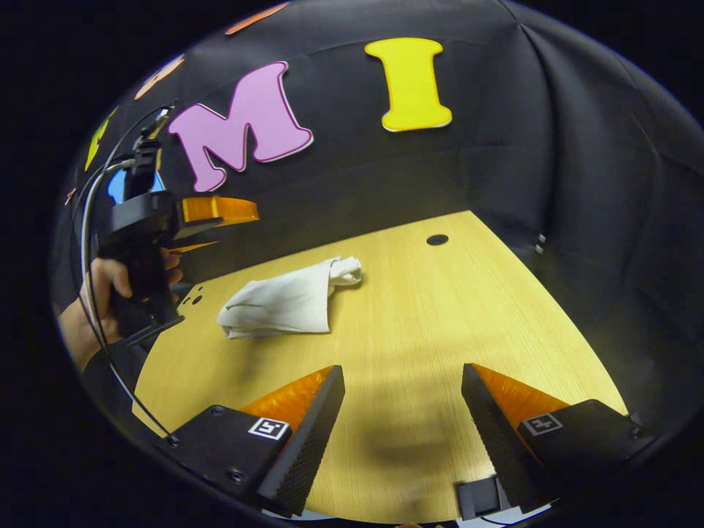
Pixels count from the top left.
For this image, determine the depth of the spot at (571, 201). I'd say 39.5 cm.
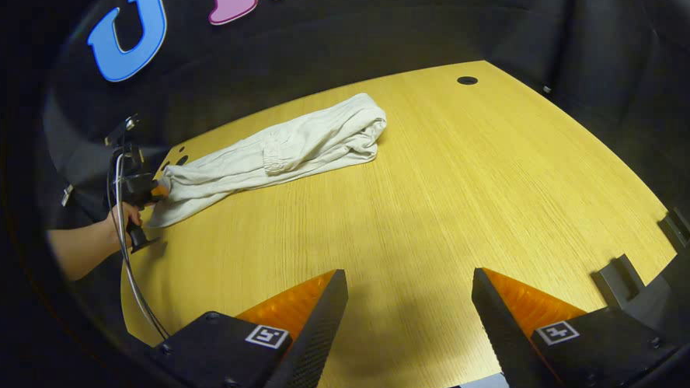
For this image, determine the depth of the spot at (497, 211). I'd say 27.9 cm.
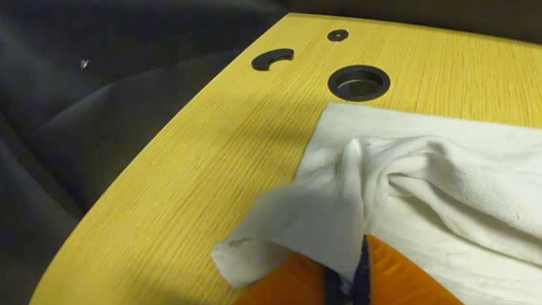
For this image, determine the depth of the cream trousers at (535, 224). I'd say 11.0 cm.
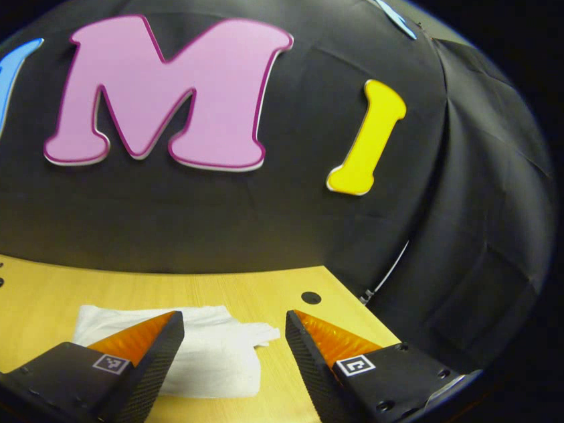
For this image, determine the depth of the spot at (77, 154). I'd say 19.6 cm.
